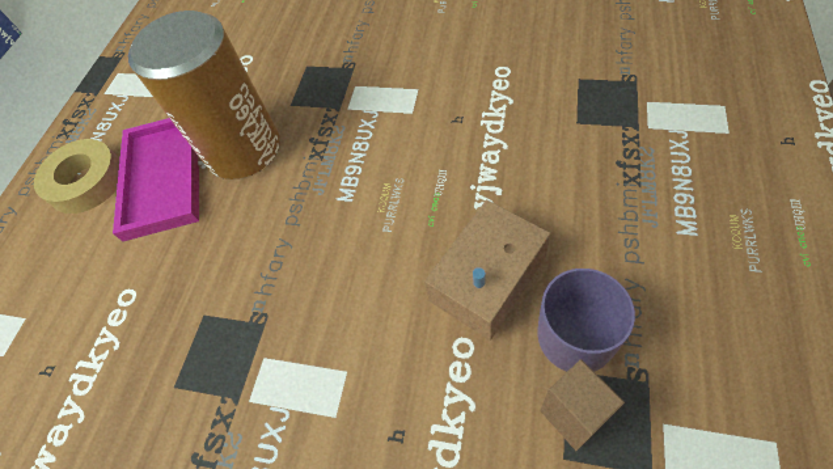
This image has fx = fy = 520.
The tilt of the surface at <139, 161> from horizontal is 0°.
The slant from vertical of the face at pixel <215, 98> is 0°.
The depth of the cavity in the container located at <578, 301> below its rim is 1.8 inches.
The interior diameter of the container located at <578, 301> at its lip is 1.9 inches.
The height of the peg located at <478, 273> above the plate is 0.5 inches.
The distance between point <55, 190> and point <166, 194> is 3.6 inches.
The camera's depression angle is 60°.
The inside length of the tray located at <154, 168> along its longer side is 3.9 inches.
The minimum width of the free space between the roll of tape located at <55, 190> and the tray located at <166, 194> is 0.2 inches.
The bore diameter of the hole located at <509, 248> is 0.3 inches.
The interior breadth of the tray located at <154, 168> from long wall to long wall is 2.0 inches.
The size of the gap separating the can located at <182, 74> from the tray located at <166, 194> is 0.3 inches.
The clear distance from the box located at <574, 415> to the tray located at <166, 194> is 11.5 inches.
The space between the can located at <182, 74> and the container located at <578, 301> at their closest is 9.8 inches.
